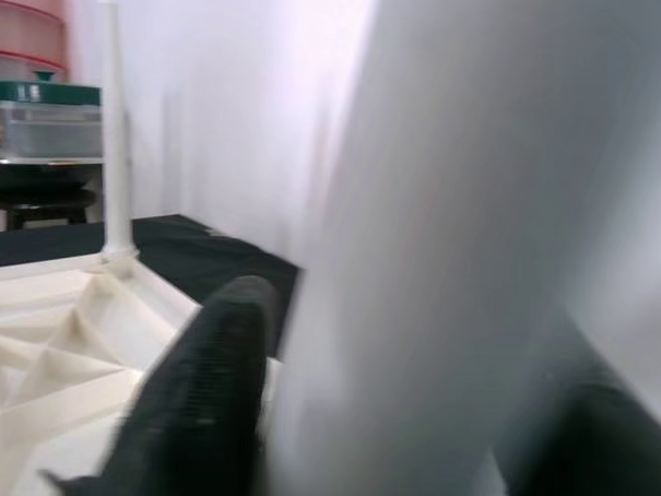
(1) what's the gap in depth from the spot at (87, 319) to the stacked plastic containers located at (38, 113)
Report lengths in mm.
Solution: about 539 millimeters
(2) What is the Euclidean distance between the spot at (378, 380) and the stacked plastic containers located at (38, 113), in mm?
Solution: about 1243 millimeters
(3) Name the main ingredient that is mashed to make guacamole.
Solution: Avocado
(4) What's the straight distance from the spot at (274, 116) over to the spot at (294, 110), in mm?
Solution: about 49 millimeters
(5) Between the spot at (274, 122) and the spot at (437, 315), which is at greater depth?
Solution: the spot at (274, 122)
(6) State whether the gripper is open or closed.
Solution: Partly open, around an object
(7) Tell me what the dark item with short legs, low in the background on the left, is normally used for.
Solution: Sitting on
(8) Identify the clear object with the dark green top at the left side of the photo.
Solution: It is a clear plastic container with a green lid.
